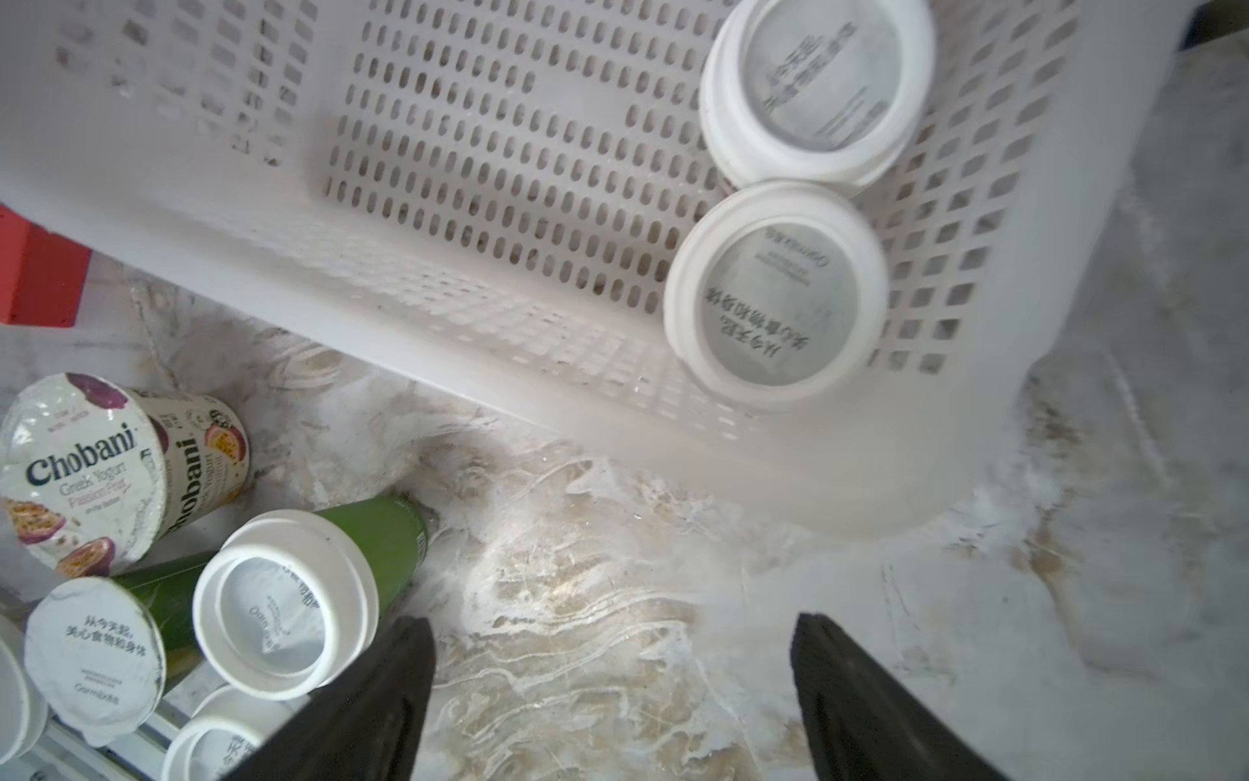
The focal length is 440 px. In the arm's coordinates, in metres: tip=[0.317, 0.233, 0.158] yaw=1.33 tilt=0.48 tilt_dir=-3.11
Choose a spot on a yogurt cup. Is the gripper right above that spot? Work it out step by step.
Yogurt cup: at (110, 632)
Spot straight below the gripper: (653, 490)
Gap right in the picture ≈ -0.249 m
Gap up in the picture ≈ -0.056 m
Picture right, in the arm's axes = (cos(yaw), sin(yaw)) = (cos(1.33), sin(1.33)) = (0.238, 0.971)
Picture up, in the arm's axes = (-sin(yaw), cos(yaw)) = (-0.971, 0.238)
Move = gap right × picture right + gap up × picture up = -0.249 × (0.238, 0.971) + (-0.056) × (-0.971, 0.238) = (-0.005, -0.255) m
Target = tip + move = (0.317, 0.233) + (-0.005, -0.255) = (0.312, -0.022) m
Length of the move = √((-0.005)² + (-0.255)²) = 0.255 m
Lined up (within 0.02 m)? 0.255 ≥ 0.02, so no
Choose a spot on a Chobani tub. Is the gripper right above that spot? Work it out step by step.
Chobani tub: at (123, 462)
Spot straight below the gripper: (653, 490)
Gap right in the picture ≈ -0.251 m
Gap up in the picture ≈ 0.017 m
Picture right, in the arm's axes = (cos(yaw), sin(yaw)) = (cos(1.33), sin(1.33)) = (0.238, 0.971)
Picture up, in the arm's axes = (-sin(yaw), cos(yaw)) = (-0.971, 0.238)
Move = gap right × picture right + gap up × picture up = -0.251 × (0.238, 0.971) + 0.017 × (-0.971, 0.238) = (-0.076, -0.240) m
Target = tip + move = (0.317, 0.233) + (-0.076, -0.240) = (0.241, -0.007) m
Length of the move = √((-0.076)² + (-0.240)²) = 0.252 m
Lined up (within 0.02 m)? 0.252 ≥ 0.02, so no
